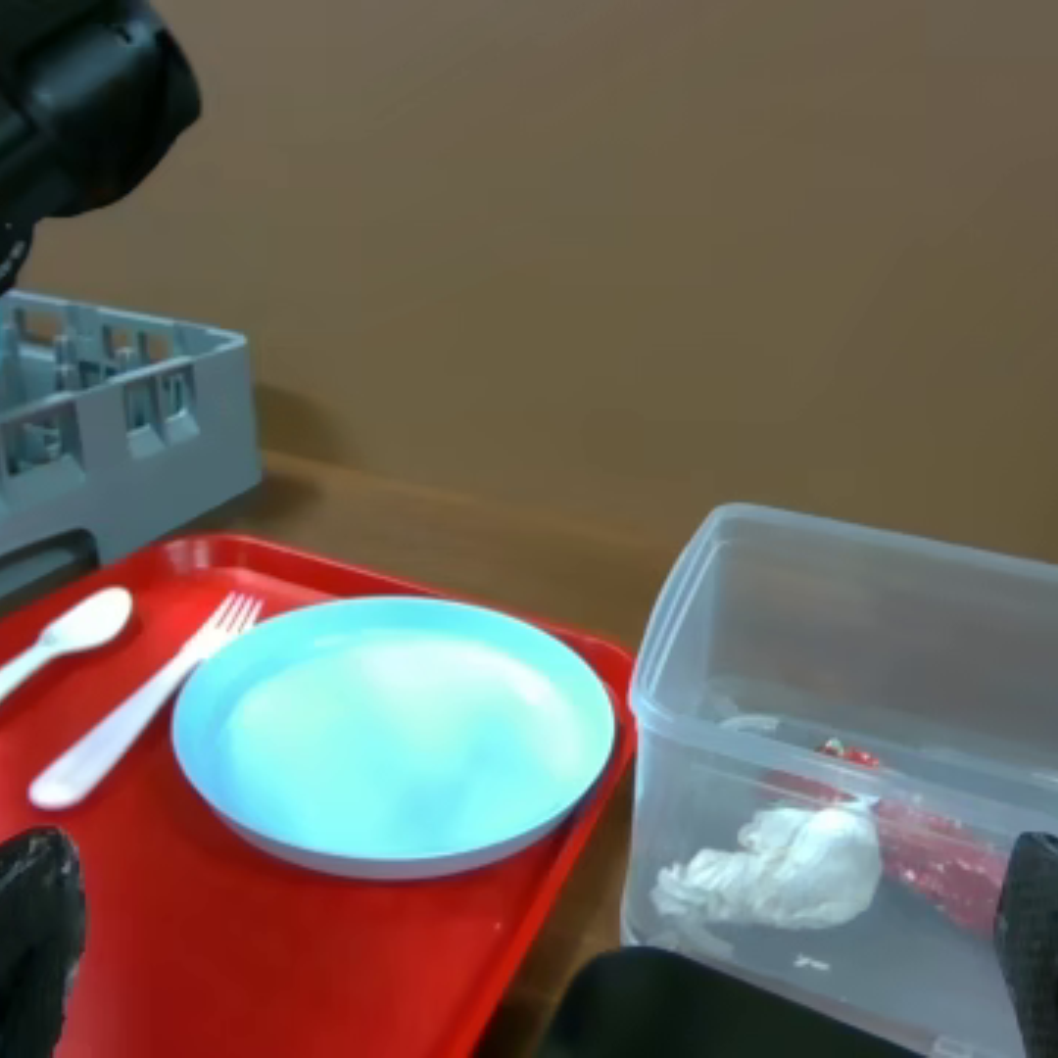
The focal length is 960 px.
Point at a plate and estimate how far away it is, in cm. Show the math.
Position in the image: (395, 724)
Edges: (174, 737), (612, 737)
Span in the image = 612 − 174 = 438 px
Actual span ≈ 17.8 cm
Distance = focal length × actual span ÷ span in the image = 960 × 17.8 ÷ 438 = 39.0 cm
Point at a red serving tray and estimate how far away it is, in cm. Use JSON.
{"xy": [260, 956], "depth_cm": 30.5}
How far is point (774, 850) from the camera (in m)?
0.295
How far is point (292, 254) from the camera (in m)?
0.654
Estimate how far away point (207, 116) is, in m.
0.638
